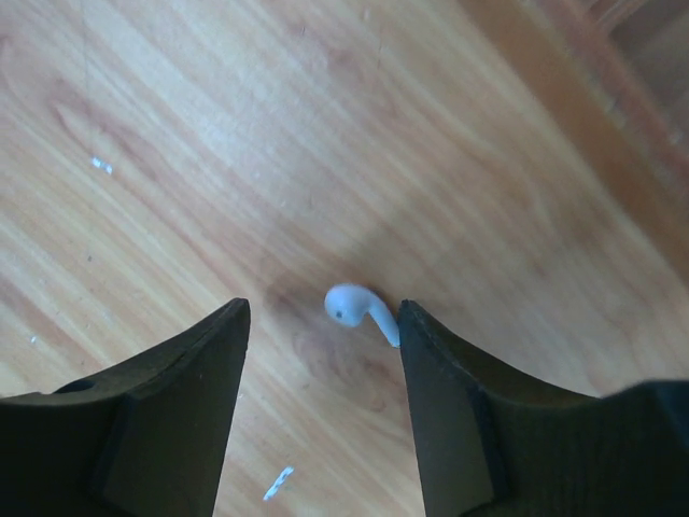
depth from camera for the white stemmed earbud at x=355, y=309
~14.9 centimetres.
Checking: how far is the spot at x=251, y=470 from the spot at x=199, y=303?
~8.5 centimetres.
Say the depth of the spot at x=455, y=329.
~14.9 centimetres.
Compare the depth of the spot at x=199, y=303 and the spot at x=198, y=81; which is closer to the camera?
The spot at x=198, y=81.
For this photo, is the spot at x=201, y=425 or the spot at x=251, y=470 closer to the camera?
The spot at x=201, y=425.
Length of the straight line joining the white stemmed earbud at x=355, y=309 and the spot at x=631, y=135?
~9.6 centimetres.
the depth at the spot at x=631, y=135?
~7.8 centimetres.
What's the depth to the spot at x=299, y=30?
~12.9 centimetres.
